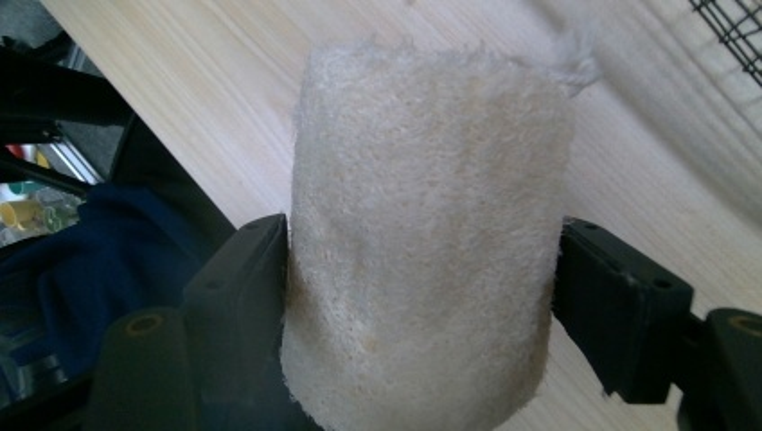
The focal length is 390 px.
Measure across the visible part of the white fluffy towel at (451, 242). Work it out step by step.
True size ≈ 5.4 cm
Edge pixels: (293, 232), (557, 249)
Apparent size = √((557 − 293)² + (249 − 232)²) = 265 px
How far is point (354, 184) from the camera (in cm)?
7.1
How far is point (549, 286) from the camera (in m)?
0.082
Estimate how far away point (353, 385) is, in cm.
7.8
